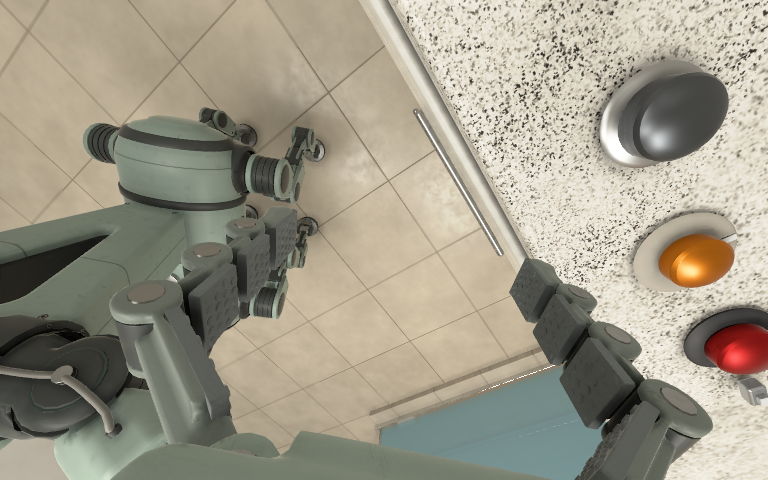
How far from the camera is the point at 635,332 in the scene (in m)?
0.413

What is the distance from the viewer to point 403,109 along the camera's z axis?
1.082m

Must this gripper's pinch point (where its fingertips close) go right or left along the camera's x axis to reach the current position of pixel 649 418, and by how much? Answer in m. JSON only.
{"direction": "right", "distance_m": 0.054}

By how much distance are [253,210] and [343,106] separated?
1.976 feet

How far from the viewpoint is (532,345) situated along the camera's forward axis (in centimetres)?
152.6

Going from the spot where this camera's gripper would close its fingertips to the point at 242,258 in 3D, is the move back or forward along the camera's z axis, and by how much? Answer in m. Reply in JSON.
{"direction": "back", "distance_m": 0.048}

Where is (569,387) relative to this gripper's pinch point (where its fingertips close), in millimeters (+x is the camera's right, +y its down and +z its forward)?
(52, 45, -50)

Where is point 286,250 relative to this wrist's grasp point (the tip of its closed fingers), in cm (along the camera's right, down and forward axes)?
(-5.9, -0.1, -1.0)

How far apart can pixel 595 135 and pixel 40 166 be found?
6.686 feet

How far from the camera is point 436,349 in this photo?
5.209ft

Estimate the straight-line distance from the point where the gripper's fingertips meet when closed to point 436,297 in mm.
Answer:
1344

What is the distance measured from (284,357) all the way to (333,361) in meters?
0.295

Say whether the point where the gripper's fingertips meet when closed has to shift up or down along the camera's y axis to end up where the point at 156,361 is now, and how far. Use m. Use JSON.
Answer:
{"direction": "down", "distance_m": 0.022}

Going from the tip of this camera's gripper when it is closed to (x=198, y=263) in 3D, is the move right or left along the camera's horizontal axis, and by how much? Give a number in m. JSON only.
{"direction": "left", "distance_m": 0.071}

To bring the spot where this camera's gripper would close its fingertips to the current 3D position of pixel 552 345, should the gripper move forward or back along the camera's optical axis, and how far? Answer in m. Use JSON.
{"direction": "back", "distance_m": 0.037}

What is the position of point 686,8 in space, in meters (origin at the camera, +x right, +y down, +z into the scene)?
(0.272, -0.208, 0.258)

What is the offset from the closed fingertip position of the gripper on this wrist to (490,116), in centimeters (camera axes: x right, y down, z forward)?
(10.2, -13.8, 15.7)

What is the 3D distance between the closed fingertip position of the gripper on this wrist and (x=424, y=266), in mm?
1237

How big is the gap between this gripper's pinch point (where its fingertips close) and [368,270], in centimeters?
126.2

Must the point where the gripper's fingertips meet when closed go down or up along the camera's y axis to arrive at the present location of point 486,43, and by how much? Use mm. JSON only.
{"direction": "up", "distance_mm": 198}
